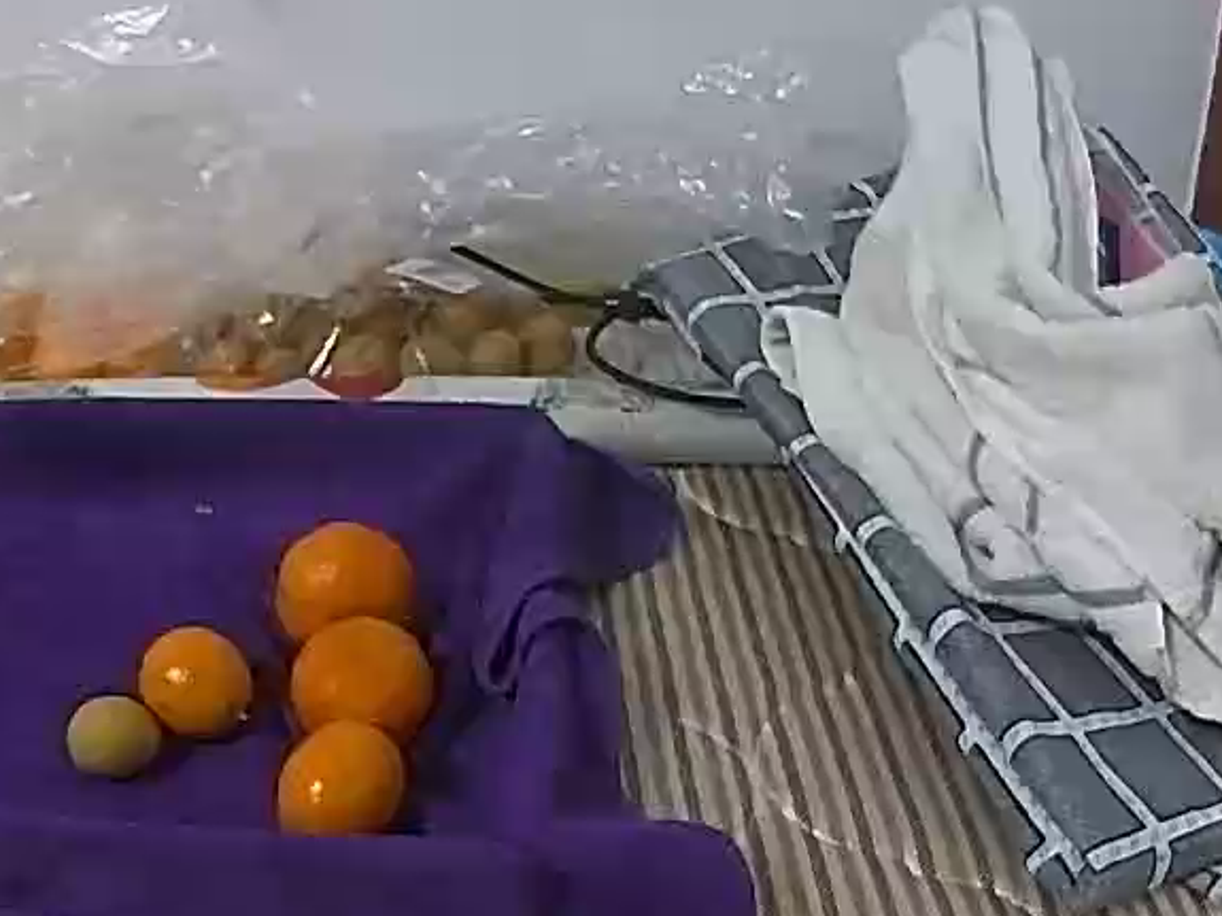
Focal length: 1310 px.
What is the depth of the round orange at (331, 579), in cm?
38.5
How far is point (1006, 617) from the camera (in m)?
0.368
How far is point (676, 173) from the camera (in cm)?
48.4
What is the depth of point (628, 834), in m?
0.303
